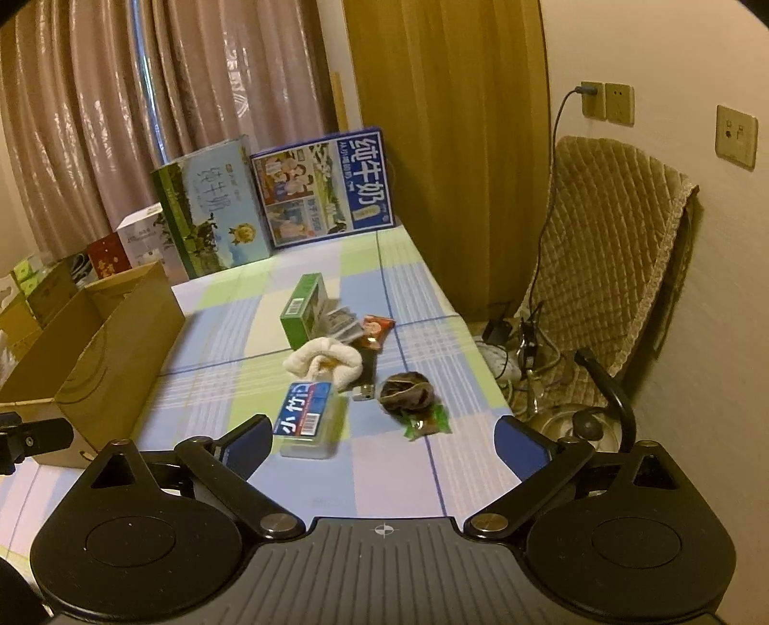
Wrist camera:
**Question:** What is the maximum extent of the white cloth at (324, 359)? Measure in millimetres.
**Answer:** 81 millimetres

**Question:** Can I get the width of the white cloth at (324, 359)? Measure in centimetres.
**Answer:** 5.1 centimetres

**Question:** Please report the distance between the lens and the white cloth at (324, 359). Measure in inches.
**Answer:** 15.9 inches

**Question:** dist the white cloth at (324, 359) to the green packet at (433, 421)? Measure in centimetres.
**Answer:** 14.2 centimetres

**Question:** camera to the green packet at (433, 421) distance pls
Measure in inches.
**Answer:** 13.6 inches

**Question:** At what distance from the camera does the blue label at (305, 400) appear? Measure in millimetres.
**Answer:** 367 millimetres

